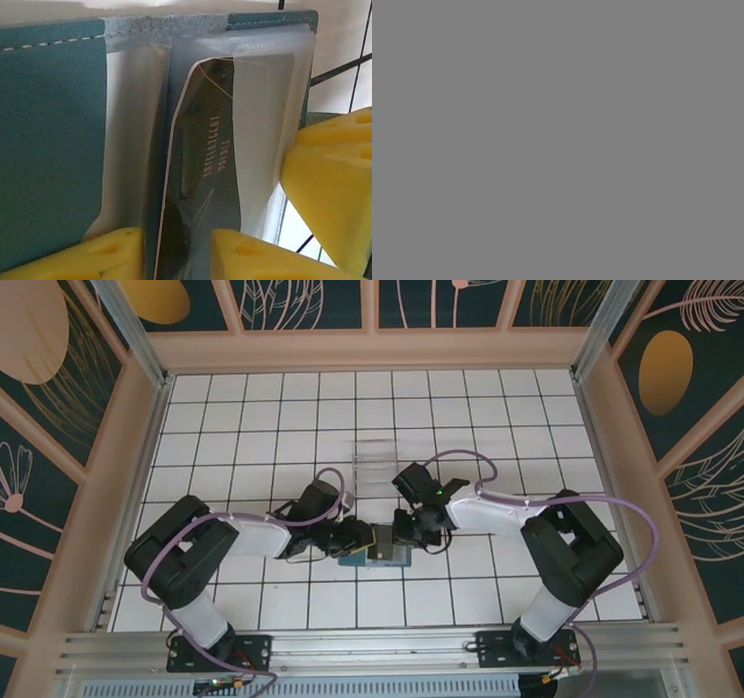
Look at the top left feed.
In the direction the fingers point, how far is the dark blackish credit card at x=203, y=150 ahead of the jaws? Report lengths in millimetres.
about 8 millimetres
